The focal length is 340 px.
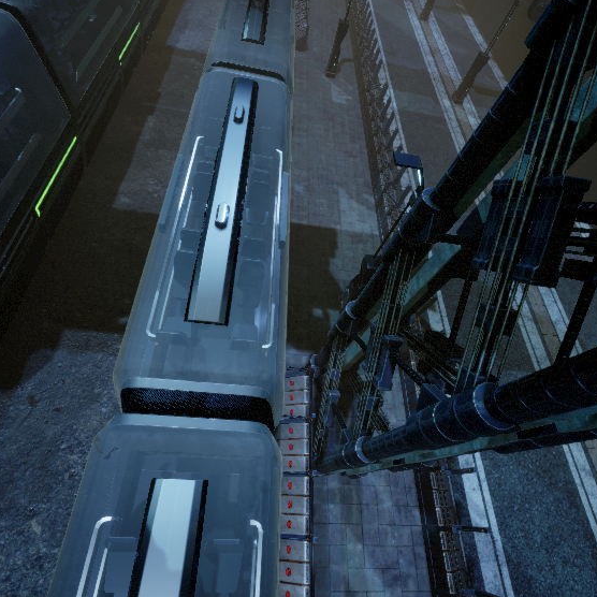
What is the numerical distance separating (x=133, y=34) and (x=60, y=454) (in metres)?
16.6

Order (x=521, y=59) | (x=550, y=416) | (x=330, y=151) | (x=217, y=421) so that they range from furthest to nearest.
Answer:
(x=521, y=59) > (x=330, y=151) > (x=217, y=421) > (x=550, y=416)

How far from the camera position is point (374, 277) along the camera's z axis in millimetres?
5953

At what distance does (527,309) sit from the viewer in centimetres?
1313

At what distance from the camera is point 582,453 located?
418 inches

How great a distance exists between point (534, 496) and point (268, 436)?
9026 mm

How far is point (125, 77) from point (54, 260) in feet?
29.0

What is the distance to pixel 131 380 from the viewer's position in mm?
4385

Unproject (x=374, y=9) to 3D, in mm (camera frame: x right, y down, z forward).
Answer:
(5415, -20924, 25012)

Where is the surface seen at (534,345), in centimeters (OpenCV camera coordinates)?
(817, 162, 1230)

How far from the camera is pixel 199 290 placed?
483 centimetres

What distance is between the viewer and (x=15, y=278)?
873 cm

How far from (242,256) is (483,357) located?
16.9 feet

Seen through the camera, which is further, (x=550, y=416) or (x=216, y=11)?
(x=216, y=11)

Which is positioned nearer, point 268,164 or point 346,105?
point 268,164

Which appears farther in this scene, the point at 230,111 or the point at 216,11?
the point at 216,11

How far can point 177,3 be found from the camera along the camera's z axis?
2193cm

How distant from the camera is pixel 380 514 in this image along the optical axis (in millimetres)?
8564

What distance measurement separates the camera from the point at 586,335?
13051 millimetres

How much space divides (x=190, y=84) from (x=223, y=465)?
18.7m

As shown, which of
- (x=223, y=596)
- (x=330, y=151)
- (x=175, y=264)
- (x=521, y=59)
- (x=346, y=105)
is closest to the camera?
(x=223, y=596)

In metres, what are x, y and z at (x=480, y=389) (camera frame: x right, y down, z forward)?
(1.64, 0.82, 3.19)

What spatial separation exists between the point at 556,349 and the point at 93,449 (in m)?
15.0
